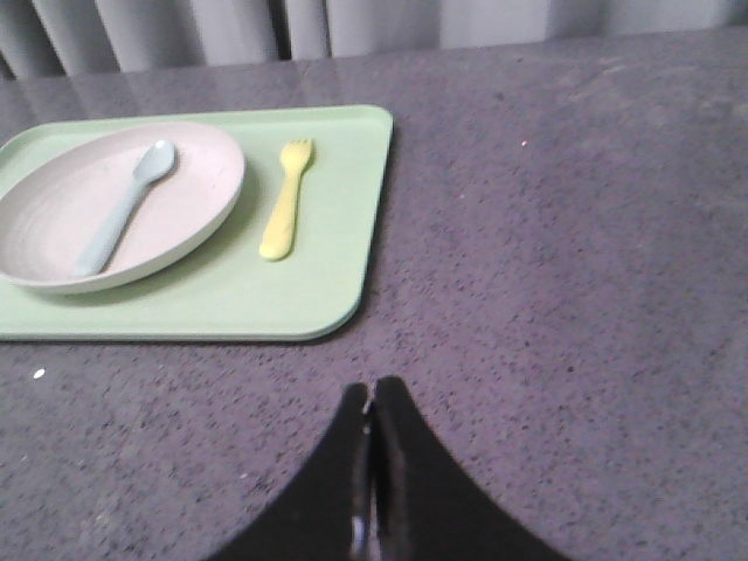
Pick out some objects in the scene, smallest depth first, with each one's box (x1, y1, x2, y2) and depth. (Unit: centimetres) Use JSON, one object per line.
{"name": "green tray", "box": [0, 105, 393, 340], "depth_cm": 38.4}
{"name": "pink plate", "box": [0, 122, 245, 293], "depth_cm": 47.1}
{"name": "yellow spoon", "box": [259, 140, 313, 261], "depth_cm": 48.5}
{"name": "light blue spoon", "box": [74, 140, 176, 277], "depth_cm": 49.9}

